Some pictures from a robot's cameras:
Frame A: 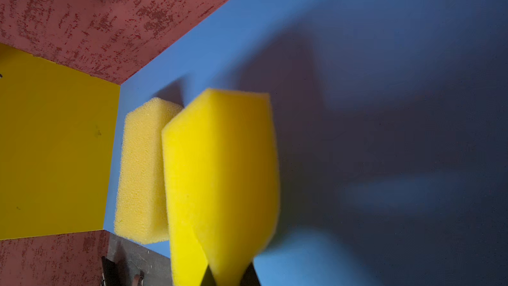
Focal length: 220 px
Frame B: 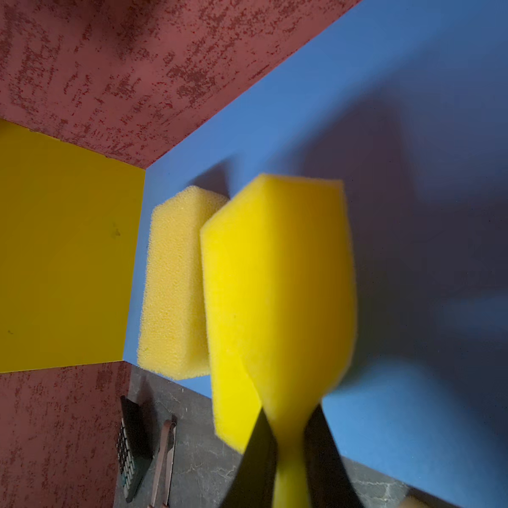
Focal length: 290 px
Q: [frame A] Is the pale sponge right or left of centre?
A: left
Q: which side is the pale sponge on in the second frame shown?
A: left
